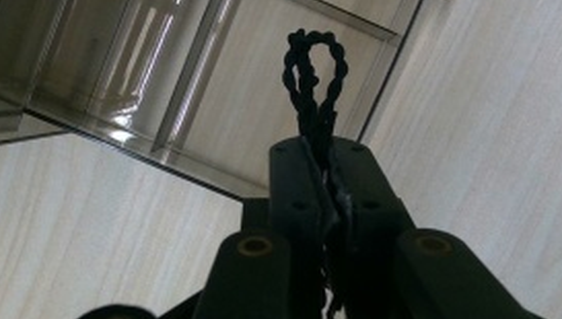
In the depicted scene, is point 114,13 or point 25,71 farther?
point 114,13

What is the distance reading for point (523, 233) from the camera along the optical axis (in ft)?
0.60

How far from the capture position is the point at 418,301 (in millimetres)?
64

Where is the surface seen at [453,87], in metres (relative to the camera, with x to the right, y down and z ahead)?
(0.068, -0.028, 0.174)

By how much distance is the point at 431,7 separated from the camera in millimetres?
169

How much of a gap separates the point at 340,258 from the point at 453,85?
0.386 feet

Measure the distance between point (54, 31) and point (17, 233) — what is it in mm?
87

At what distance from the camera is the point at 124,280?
0.19 m

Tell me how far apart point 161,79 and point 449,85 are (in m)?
0.11

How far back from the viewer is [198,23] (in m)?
0.17

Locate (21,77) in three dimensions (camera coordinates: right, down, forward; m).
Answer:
(-0.084, -0.027, 0.142)

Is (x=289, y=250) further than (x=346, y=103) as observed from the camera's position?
No

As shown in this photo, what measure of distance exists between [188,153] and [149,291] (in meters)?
0.06

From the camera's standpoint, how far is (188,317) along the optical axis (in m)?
0.07

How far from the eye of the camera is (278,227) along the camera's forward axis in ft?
0.26

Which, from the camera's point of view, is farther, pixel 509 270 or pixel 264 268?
pixel 509 270

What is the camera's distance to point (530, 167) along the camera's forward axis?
177 millimetres

